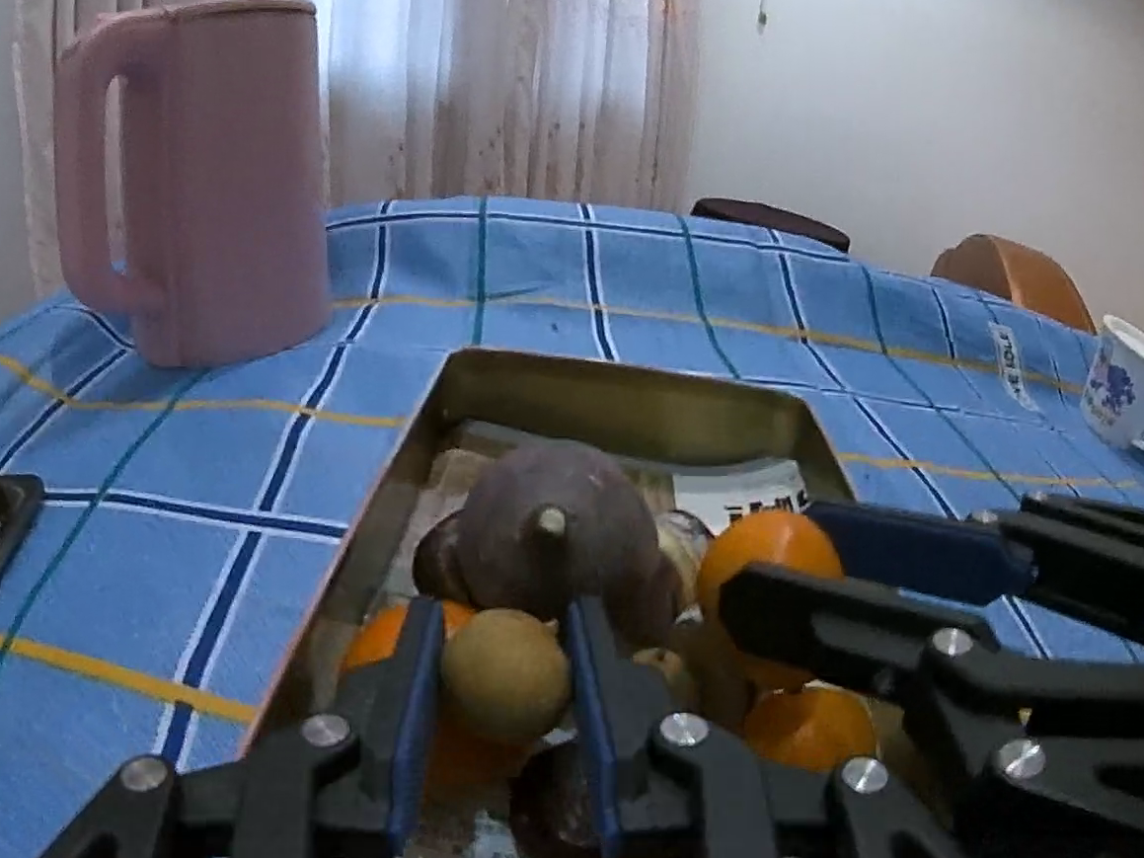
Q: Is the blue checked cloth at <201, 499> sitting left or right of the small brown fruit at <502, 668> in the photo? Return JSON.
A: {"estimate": "left"}
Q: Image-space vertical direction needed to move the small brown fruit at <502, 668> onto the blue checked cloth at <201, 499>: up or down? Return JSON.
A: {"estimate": "up"}
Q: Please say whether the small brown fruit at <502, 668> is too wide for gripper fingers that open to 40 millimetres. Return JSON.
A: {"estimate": false}
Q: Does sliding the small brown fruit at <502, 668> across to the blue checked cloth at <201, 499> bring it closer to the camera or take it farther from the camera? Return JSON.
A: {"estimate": "farther"}
